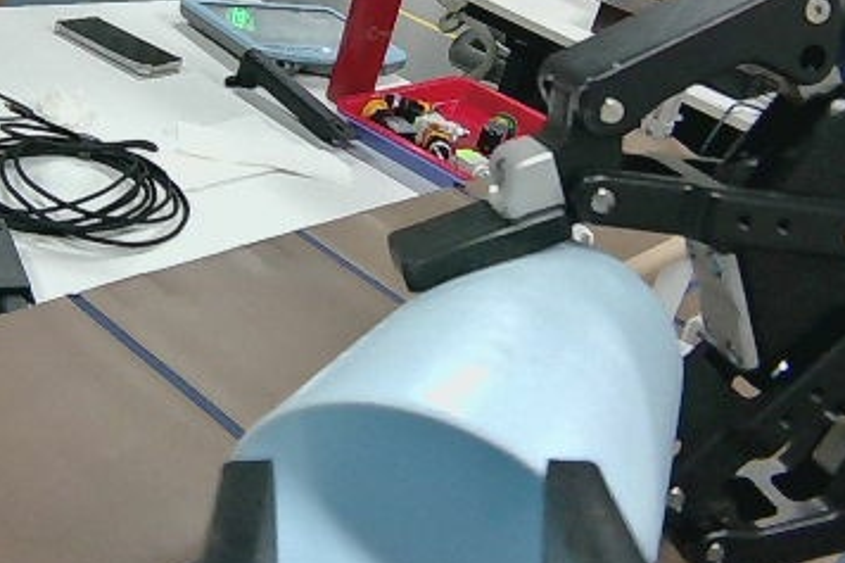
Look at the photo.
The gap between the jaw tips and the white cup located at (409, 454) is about 3.6 cm.
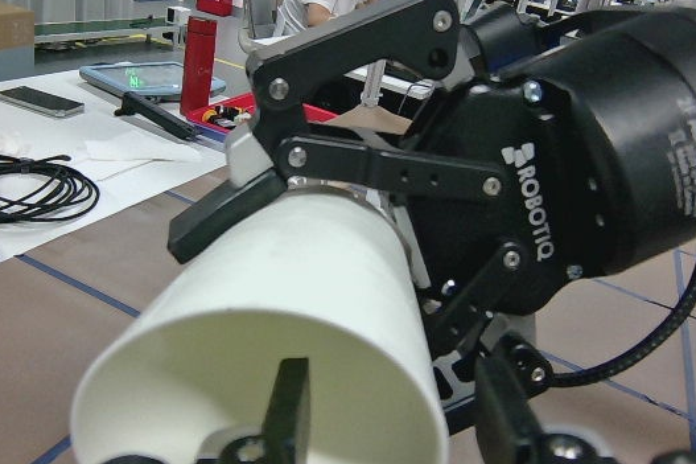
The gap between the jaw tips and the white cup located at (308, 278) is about 5.1 cm.
